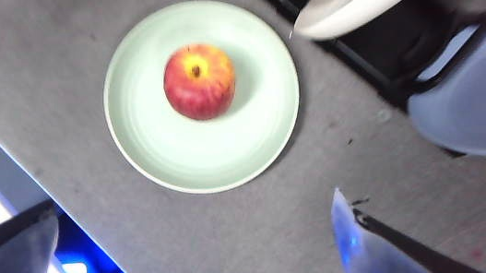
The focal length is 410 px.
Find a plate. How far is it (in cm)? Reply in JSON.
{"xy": [255, 134], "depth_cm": 43.3}
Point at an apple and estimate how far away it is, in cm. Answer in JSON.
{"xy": [199, 79], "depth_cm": 38.1}
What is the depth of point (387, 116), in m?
0.437
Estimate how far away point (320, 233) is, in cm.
41.8
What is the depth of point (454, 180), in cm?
42.1
